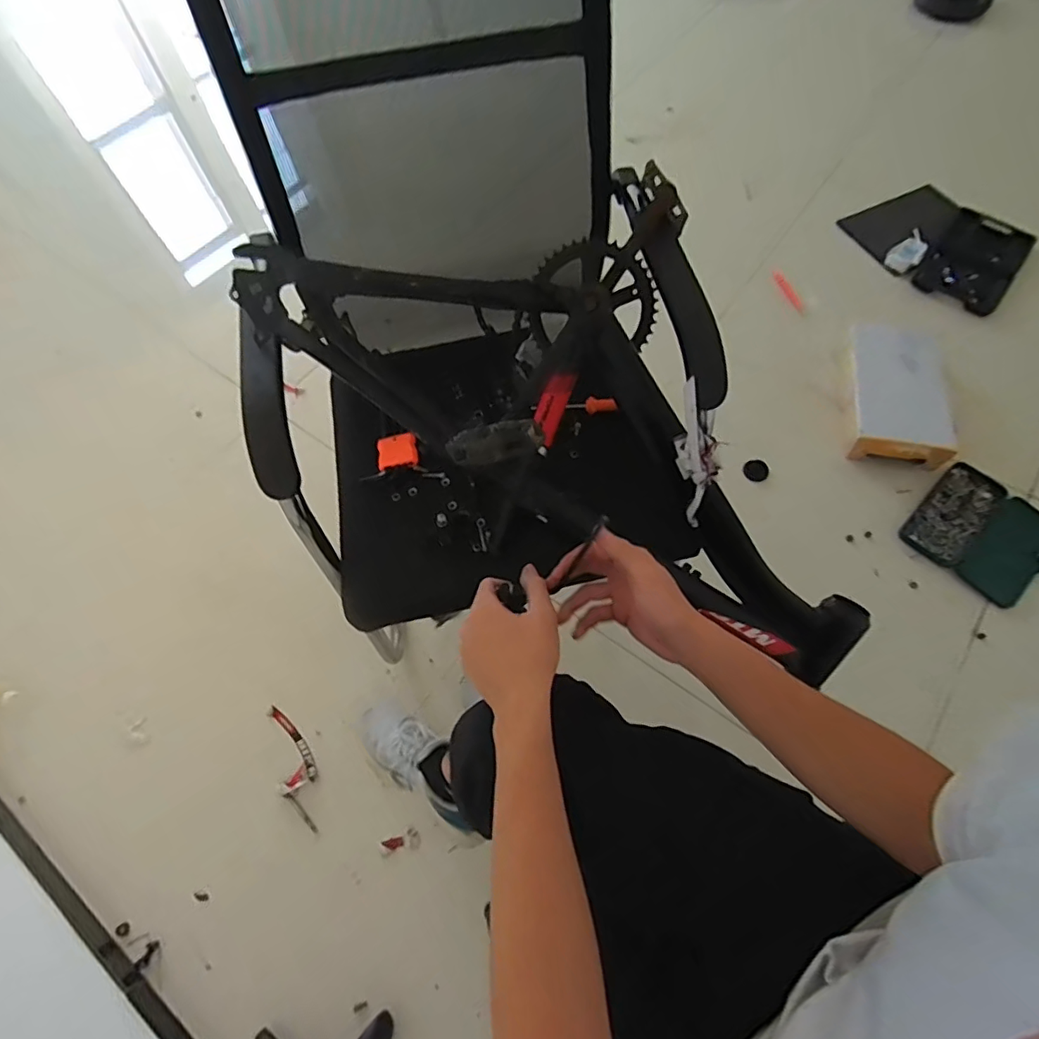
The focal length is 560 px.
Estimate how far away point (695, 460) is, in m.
0.62
